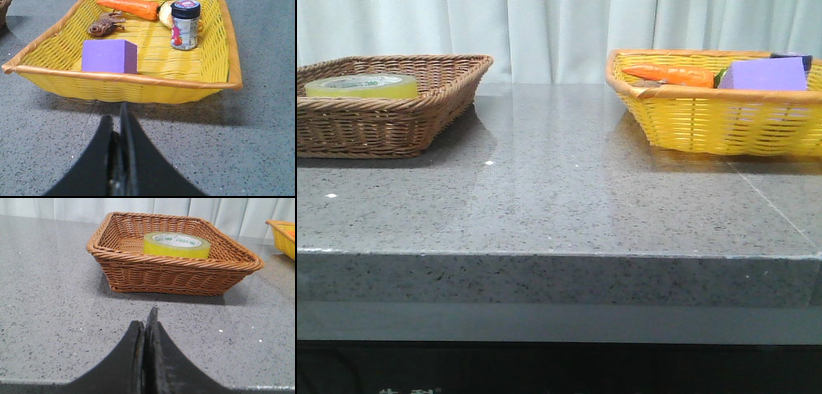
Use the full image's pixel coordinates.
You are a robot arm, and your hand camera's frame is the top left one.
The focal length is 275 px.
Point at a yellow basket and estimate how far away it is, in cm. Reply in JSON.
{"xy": [105, 83], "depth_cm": 33.3}
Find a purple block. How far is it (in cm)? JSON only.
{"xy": [109, 56], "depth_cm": 34.7}
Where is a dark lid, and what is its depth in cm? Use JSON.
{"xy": [185, 12], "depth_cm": 45.1}
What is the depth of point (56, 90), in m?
0.383
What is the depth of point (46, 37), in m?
0.462
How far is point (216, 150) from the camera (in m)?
0.309
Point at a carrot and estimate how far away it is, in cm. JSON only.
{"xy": [127, 8], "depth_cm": 60.6}
